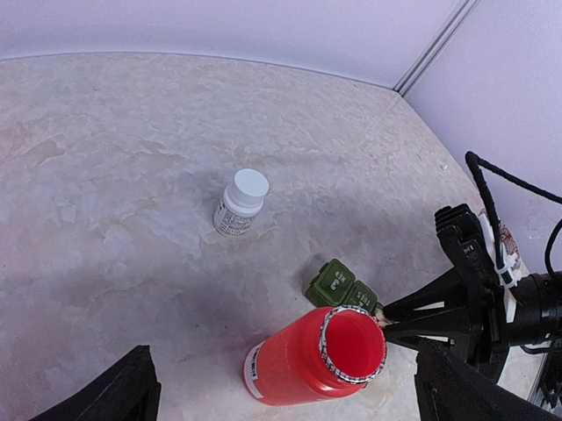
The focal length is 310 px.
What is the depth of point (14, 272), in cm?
16.6
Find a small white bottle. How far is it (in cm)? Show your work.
Position in the image: (241, 203)
Endpoints: (223, 194), (258, 211)
Size in the image = √((258 − 223)² + (211 − 194)²) = 39 px
Physical size ≈ 3.2 cm
Depth = focal length × physical size ÷ size in the image = 310 × 3.2 ÷ 39 = 25.4 cm
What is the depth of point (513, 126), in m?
0.580
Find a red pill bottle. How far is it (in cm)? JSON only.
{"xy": [322, 359], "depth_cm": 13.1}
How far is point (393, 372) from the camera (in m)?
0.257
